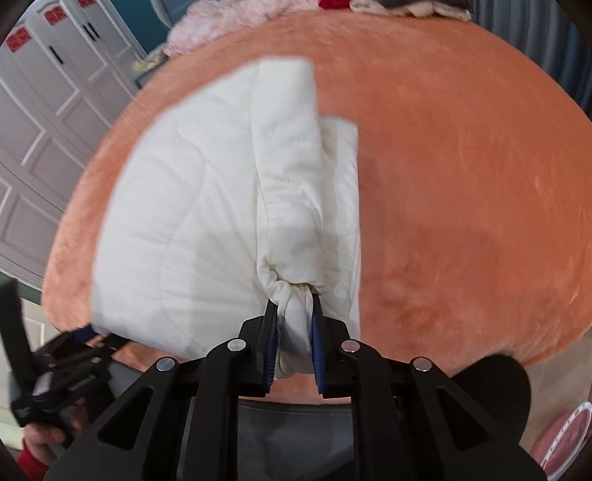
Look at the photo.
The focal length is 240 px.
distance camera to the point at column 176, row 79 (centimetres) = 68
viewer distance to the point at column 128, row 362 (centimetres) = 23
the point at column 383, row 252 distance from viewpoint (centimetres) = 20
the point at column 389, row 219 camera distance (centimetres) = 22
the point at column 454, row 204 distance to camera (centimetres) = 20
